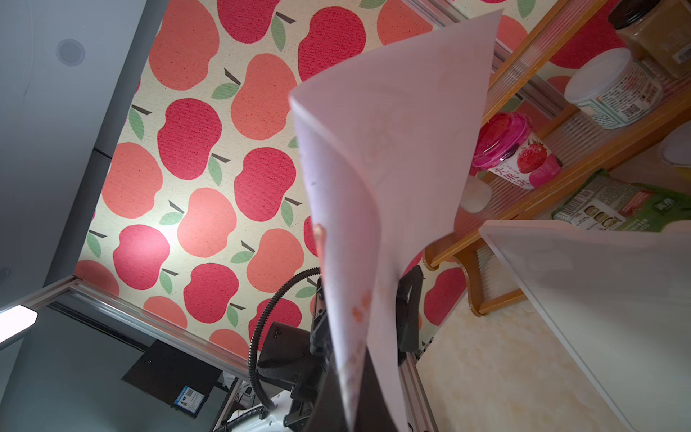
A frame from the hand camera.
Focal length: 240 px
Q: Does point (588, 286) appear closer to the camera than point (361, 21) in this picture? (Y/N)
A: Y.
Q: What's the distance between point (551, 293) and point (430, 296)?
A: It comes to 50.3 cm.
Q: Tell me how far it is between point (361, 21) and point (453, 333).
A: ~73.7 cm
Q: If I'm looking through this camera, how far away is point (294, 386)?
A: Depth: 24.5 cm.
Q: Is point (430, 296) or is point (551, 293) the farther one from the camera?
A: Point (430, 296) lies farther out.
